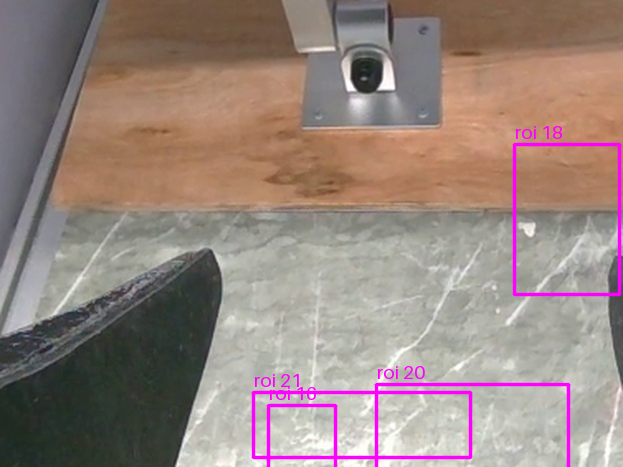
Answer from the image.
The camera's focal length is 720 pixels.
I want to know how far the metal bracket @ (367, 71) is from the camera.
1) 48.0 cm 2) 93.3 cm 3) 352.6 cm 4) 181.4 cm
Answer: 1
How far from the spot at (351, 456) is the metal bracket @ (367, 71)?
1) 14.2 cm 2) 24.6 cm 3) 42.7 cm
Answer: 2
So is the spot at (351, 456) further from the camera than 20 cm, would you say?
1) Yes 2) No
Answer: 1
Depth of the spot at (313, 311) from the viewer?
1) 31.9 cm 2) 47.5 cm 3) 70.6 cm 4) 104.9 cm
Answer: 2
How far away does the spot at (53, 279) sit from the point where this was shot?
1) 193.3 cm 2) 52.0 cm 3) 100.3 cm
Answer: 2
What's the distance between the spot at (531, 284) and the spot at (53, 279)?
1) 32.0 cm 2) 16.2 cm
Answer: 1
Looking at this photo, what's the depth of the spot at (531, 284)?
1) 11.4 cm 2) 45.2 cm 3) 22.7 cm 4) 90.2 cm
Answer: 2
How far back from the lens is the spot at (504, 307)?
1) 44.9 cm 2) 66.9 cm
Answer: 1
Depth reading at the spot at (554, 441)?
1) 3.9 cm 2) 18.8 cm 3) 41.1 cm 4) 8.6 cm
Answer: 3
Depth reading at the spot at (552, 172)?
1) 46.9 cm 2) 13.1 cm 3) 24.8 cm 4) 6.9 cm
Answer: 1
